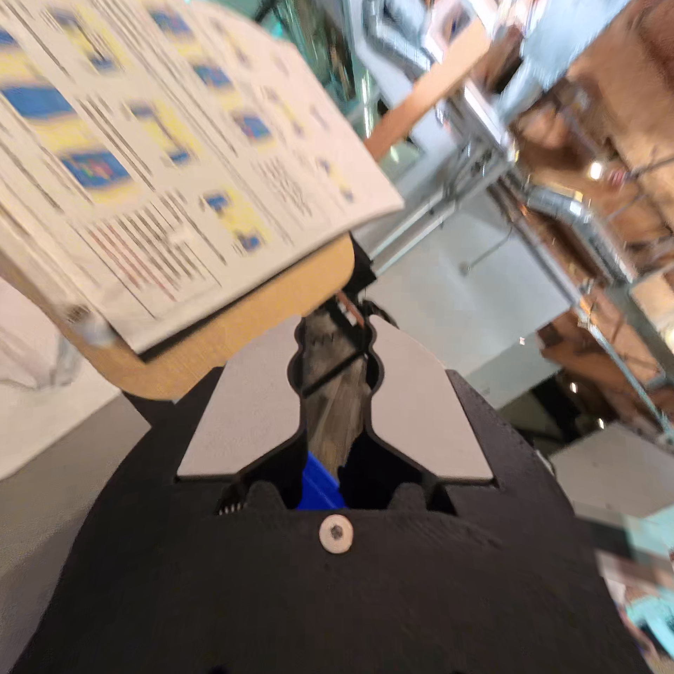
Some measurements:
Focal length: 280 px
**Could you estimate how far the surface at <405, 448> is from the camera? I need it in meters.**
It's 0.068 meters away.

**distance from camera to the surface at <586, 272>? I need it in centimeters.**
About 352.5 centimeters.

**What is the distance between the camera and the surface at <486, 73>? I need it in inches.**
That's 103.5 inches.

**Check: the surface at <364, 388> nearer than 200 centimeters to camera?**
No.

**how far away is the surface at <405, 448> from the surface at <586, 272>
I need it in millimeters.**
About 4712 millimeters, straight-line.

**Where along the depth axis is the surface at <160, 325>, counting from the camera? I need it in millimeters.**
The camera is 191 millimeters from the surface at <160, 325>.

